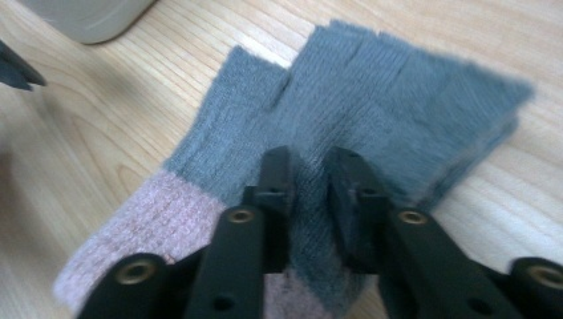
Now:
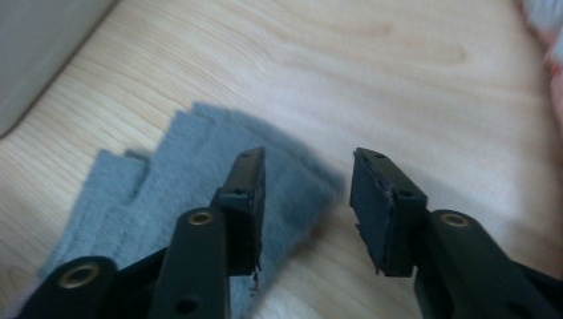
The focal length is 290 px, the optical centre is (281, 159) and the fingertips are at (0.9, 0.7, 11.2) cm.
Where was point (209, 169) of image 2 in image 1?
[359, 83]
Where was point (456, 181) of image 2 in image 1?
out of view
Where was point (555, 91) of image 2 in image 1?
out of view
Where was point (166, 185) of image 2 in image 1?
[312, 92]
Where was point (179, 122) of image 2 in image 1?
[321, 36]
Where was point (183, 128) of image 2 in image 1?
[326, 41]
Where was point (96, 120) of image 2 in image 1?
[215, 31]
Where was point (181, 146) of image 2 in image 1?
[324, 58]
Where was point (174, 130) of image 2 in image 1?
[314, 44]
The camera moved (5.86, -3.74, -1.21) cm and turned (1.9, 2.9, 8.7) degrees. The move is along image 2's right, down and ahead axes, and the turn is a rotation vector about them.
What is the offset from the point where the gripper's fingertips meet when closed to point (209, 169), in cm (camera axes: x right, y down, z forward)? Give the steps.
Match in image 1: (359, 83)
Lens distortion: small
Without the rotation = (359, 83) rotated by (-1.9, -2.9, -8.7) degrees = (332, 84)
Shift in x = 332 - 209 = 123 px
Pixels from centre = 332 - 281 = 51 px
Depth = (focal length × move right - pixels from centre × move ahead) / shift = (290 × 5.86 - 51 × (-1.21)) / 123 = (1699.4 - (-61.71)) / 123 = 1761.11 / 123 = 14.3 cm
Right of the camera = (x - centre x) × depth / focal length = (209 - 281) × 14.3 / 290 = -3.6 cm
Down from the camera = (y - centre y) × depth / focal length = (169 - 159) × 14.3 / 290 = 0.5 cm
Offset = (right, down, depth) - fingertips = (-3.6, 0.5, 14.3) - (0.9, 0.7, 11.2) = (-4.5, -0.2, 3.1) cm
Is that point where the fingertips would close? no
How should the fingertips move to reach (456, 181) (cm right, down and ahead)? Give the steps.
Match in image 1: out of view, so can't triangulate
Depth ≈ 13.3 cm
Right of the camera = (x - centre x) × depth / focal length = (456 - 281) × 13.3 / 290 = 8.0 cm
Down from the camera = (y - centre y) × depth / focal length = (181 - 159) × 13.3 / 290 = 1.0 cm
Offset = (right, down, depth) - fingertips = (8.0, 1.0, 13.3) - (0.9, 0.7, 11.2) = (7.1, 0.3, 2.1) cm
Is that point where the fingertips would close? no
